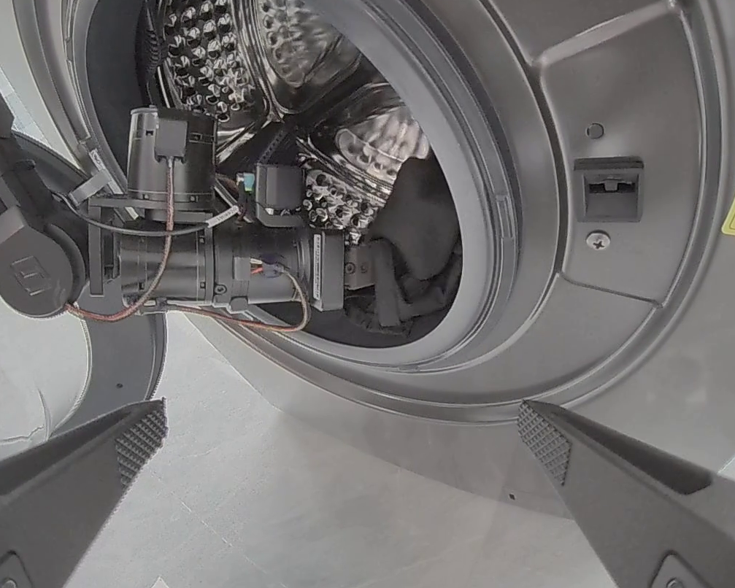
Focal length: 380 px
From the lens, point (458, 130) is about 11.3 cm away.
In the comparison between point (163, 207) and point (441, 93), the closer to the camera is point (441, 93).
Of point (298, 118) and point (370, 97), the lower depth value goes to point (370, 97).
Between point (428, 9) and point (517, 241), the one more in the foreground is point (428, 9).
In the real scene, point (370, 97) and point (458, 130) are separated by 37.9 cm, point to point.
